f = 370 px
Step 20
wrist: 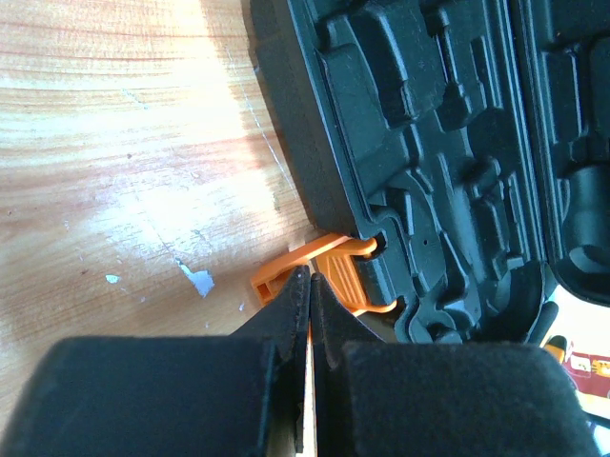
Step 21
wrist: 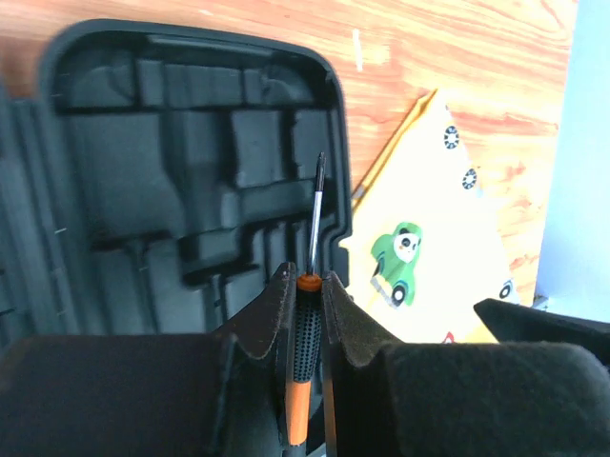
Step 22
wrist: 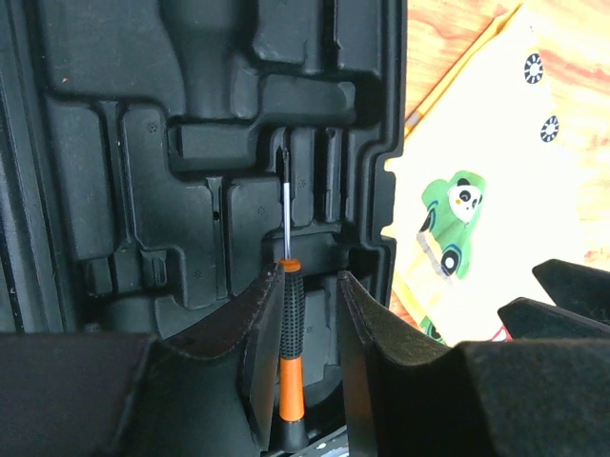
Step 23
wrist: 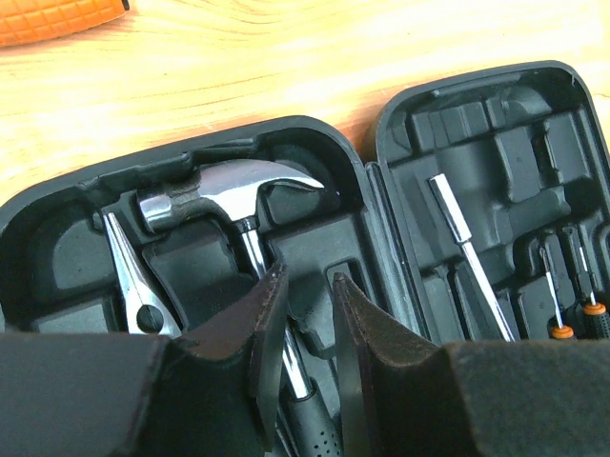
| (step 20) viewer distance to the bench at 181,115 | 0.12 meters |
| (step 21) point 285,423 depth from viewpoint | 0.10 meters |
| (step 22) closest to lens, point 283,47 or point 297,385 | point 283,47 |
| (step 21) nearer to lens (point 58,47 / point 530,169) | point 58,47 |
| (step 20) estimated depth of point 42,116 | 0.10 meters |
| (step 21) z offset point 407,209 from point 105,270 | 0.14 meters |
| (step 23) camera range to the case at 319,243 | 0.16 meters |
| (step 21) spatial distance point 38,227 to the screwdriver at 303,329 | 0.10 meters |
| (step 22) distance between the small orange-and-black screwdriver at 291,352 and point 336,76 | 0.13 meters |
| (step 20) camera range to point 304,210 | 0.16 meters |
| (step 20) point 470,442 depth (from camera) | 0.03 meters |
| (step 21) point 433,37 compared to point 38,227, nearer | point 38,227 |
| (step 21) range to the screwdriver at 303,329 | 0.14 meters |
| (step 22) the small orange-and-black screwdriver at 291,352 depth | 0.17 meters |
